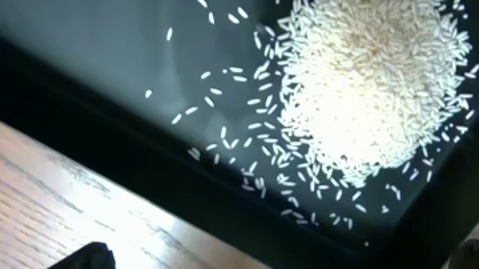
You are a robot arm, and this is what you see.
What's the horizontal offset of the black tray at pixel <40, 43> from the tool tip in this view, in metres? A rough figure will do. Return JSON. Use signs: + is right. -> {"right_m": -0.12}
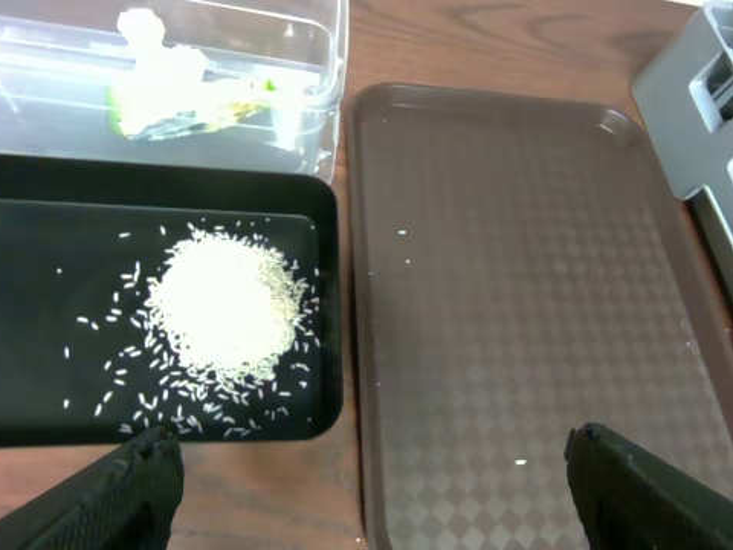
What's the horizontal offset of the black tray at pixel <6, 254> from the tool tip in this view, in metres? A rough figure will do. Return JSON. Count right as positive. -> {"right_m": -0.25}
